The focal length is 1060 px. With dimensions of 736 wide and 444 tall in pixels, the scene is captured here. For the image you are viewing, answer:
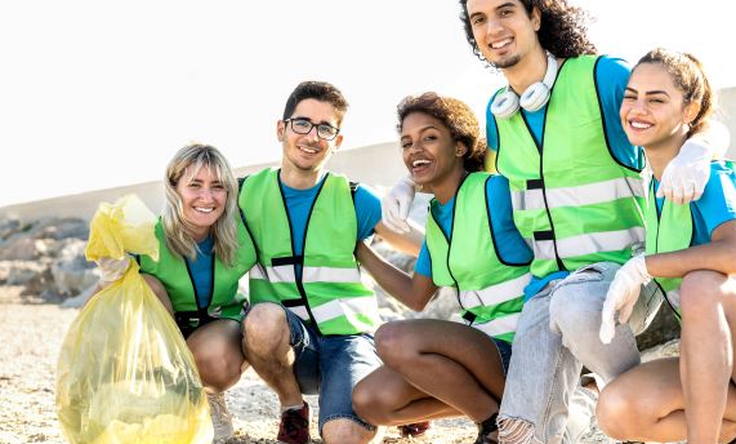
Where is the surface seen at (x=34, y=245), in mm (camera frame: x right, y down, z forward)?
(-4782, 345, 15419)

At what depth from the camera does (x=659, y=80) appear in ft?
11.4

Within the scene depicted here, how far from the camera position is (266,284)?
4.71 meters

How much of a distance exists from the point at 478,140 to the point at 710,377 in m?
1.67

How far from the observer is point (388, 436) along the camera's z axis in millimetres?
4850

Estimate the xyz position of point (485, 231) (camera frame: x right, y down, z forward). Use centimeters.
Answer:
(47, 4, 419)

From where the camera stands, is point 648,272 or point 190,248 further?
point 190,248

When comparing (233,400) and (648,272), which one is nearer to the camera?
(648,272)

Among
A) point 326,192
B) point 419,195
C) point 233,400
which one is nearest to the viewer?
point 326,192

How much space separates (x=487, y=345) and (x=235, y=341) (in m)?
1.07

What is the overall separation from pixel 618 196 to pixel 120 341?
6.39 feet

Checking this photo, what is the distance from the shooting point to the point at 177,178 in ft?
14.6

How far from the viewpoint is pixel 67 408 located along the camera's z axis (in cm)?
408

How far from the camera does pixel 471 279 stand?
4.23 meters

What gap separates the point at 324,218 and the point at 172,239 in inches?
26.9

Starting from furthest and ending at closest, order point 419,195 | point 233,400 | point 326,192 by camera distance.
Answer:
1. point 419,195
2. point 233,400
3. point 326,192

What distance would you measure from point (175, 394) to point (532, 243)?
1482 mm

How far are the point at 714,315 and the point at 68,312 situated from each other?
8999 millimetres

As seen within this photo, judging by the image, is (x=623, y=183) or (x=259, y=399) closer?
(x=623, y=183)

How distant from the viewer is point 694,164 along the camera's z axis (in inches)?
128

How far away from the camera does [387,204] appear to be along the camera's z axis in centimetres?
451

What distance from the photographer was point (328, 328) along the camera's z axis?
462cm

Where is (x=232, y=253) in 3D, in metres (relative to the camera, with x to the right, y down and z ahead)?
(-0.57, 0.13, 4.51)
